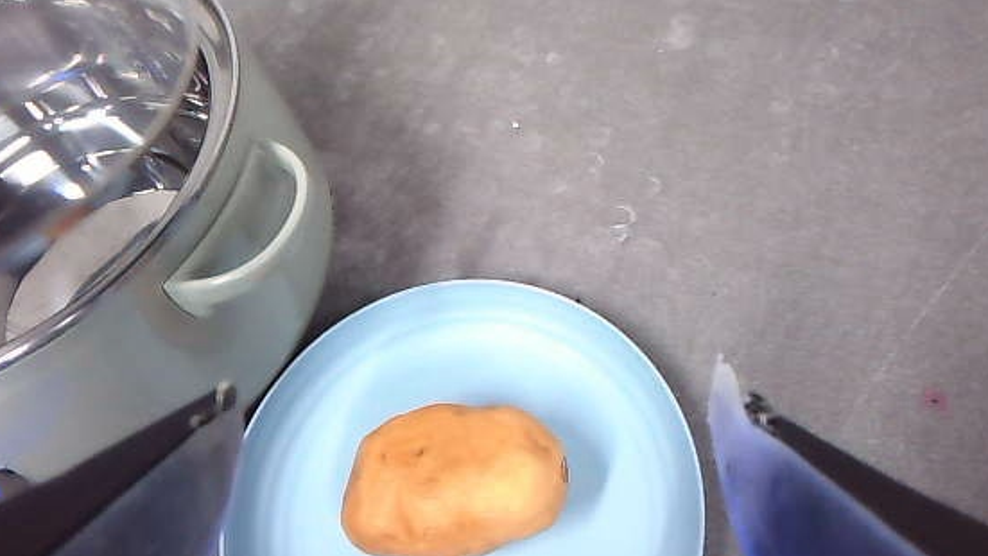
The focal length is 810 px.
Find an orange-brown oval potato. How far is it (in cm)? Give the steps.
Pixel: (452, 481)
Edge pixels: (348, 482), (567, 482)
Span in pixels = 567 - 348 = 219 px
Physical span ≈ 8.4 cm
Distance = focal length * physical span / span in pixels = 810 * 8.4 / 219 = 31.1 cm
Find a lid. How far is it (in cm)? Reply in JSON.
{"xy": [45, 47], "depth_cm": 41.0}
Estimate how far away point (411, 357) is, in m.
0.386
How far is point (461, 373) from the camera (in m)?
0.381
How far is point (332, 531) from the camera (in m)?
0.349
